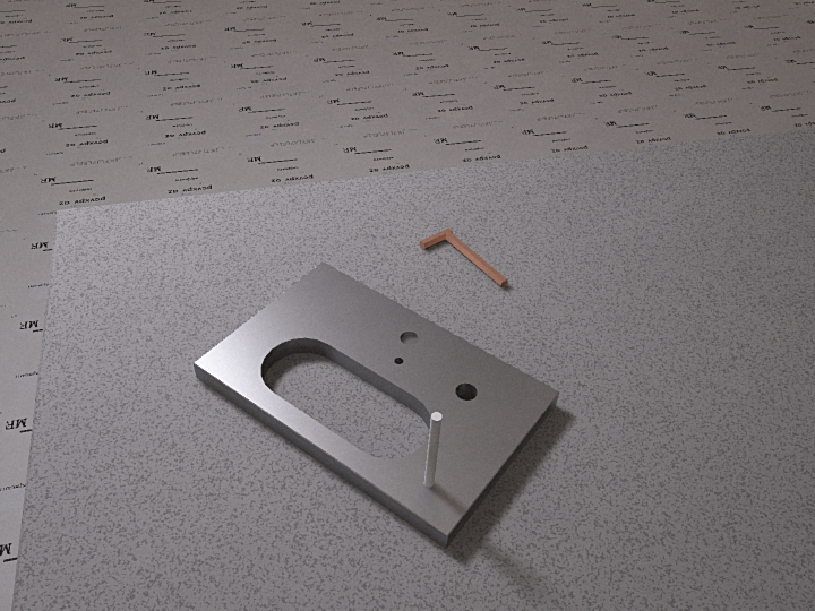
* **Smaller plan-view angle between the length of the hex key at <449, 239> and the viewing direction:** 39°
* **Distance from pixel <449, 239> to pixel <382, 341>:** 10.2 cm
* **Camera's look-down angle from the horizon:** 45°
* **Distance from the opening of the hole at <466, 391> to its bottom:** 0.9 cm
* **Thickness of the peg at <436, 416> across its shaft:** 0.4 cm
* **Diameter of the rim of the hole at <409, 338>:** 1.0 cm
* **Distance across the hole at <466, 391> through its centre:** 1.1 cm
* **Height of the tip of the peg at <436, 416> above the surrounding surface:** 4.9 cm
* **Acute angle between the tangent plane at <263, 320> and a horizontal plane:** 0°
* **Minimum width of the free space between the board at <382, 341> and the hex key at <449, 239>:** 5.6 cm
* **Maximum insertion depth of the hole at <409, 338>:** 0.3 cm
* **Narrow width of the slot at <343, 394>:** 4.1 cm
